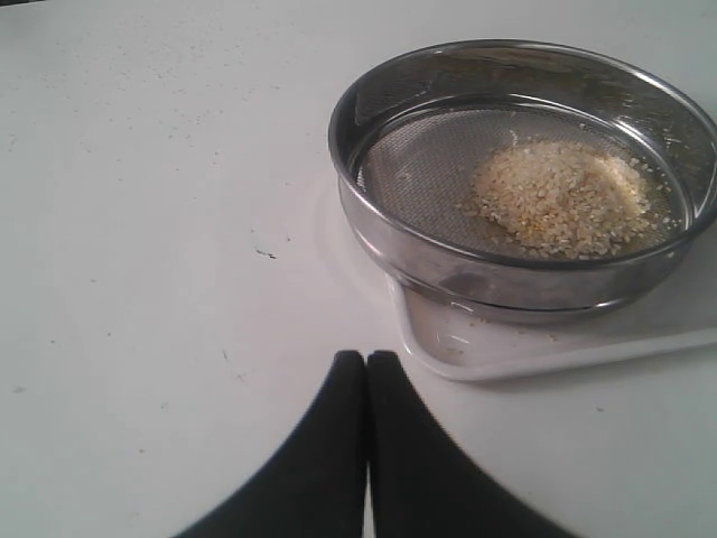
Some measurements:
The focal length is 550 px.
Quick one: the sieve near (448, 263) nearer the lens than the point at (353, 132)? Answer: yes
Does the white tray near (527, 349) appear deeper in the image than the point at (547, 182)? Answer: no
Which is the more distant of the point at (493, 27) and the point at (548, 370)? Answer: the point at (493, 27)
Would the point at (379, 415) be more than 1.9 inches from the camera in this shot? Answer: yes
I want to know how far the point at (364, 262) is from the camera. Use inches. Answer: roughly 12.4 inches
